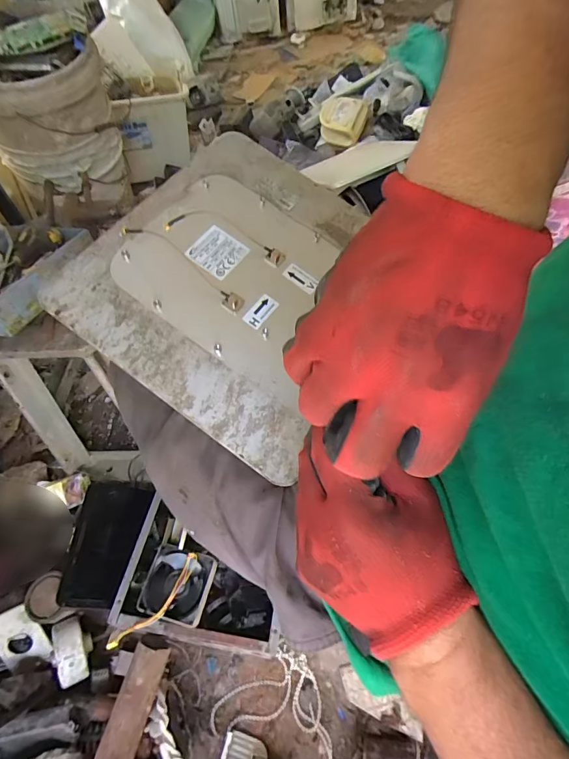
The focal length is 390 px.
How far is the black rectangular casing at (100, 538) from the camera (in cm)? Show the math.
Edges: (124, 482), (77, 609)
Physical size ≈ 24.7 cm
Size in the image = √((124 − 77)² + (609 − 482)²) = 135 px
Distance from the camera = focal length × physical size / size in the image = 390 × 24.7 / 135 = 71.4 cm
